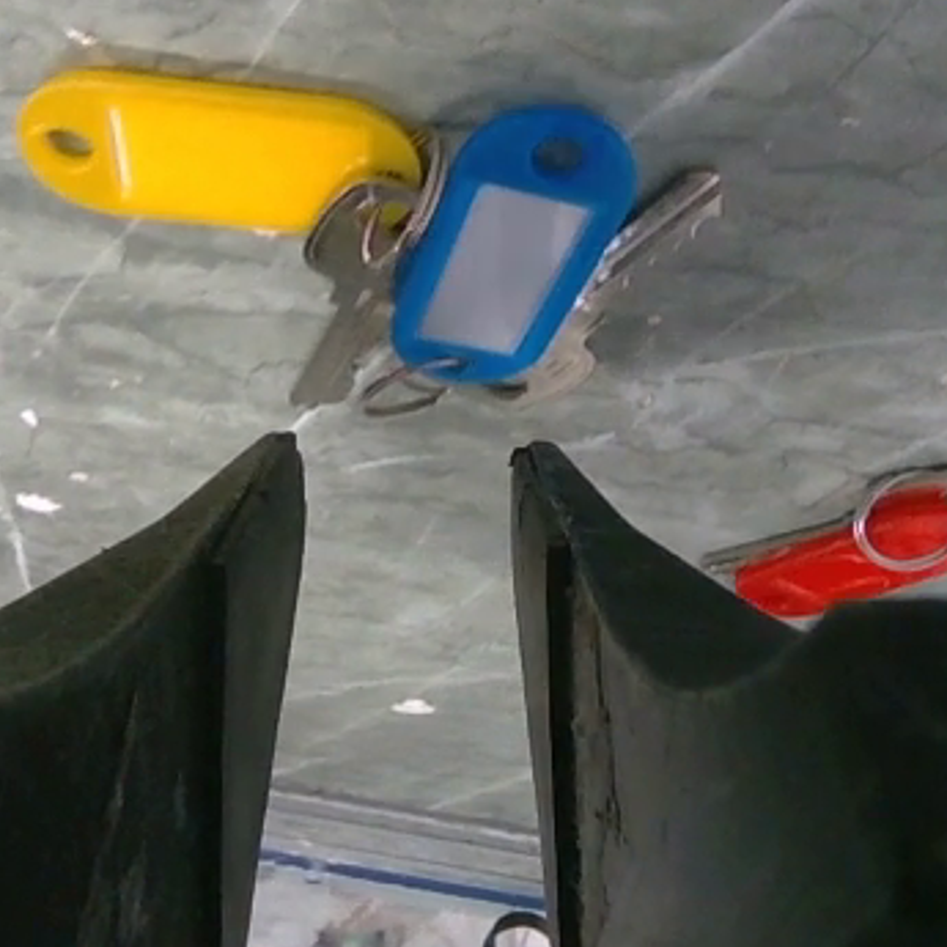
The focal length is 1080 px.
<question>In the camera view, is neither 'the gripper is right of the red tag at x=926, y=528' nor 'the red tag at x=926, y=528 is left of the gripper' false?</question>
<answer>no</answer>
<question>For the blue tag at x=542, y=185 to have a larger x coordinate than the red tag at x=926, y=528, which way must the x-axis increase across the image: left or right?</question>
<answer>left</answer>
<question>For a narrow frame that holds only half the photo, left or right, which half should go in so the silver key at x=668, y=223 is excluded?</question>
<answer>left</answer>
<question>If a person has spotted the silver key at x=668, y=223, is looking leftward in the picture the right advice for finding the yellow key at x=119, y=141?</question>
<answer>yes</answer>
